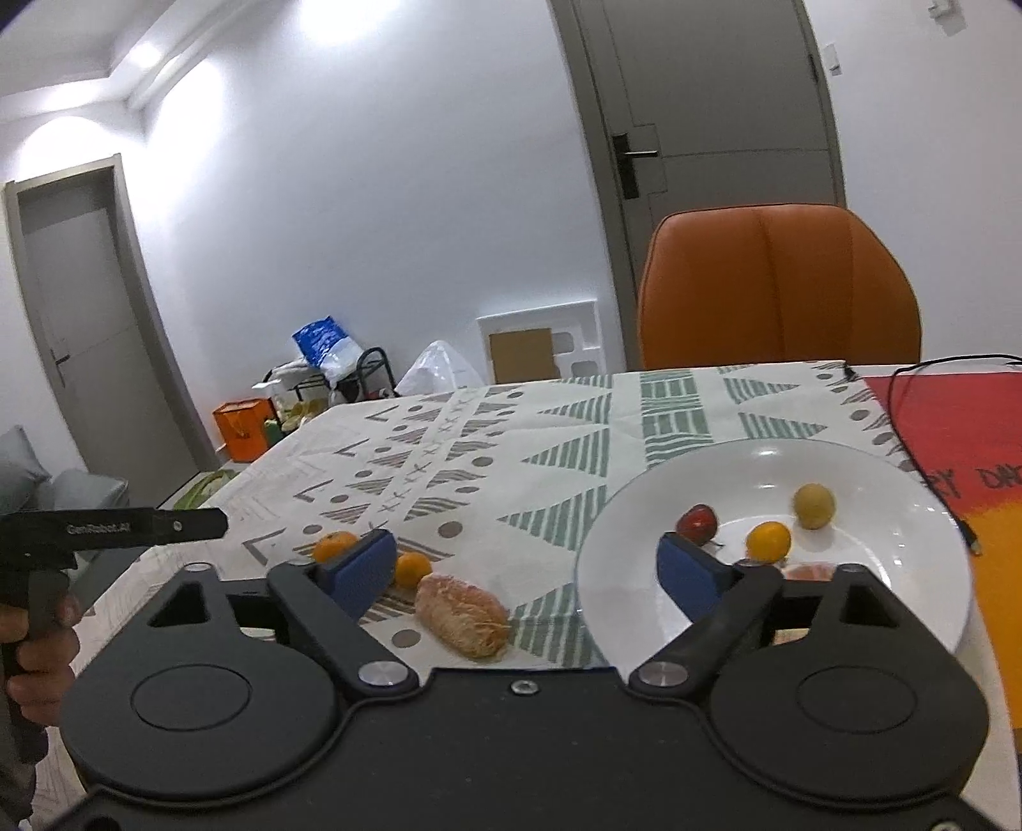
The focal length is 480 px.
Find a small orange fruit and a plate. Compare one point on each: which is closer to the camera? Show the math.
Small orange fruit: pixel (413, 566), depth ≈ 28.7 cm
Plate: pixel (892, 526), depth ≈ 20.7 cm
Comparison: 20.7 < 28.7
Answer: plate
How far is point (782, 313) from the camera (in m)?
0.687
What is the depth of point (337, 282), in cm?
194.9
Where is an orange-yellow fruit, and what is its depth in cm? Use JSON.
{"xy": [768, 543], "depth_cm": 22.8}
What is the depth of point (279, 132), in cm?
165.9
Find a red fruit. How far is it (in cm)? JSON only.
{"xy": [697, 523], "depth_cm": 25.5}
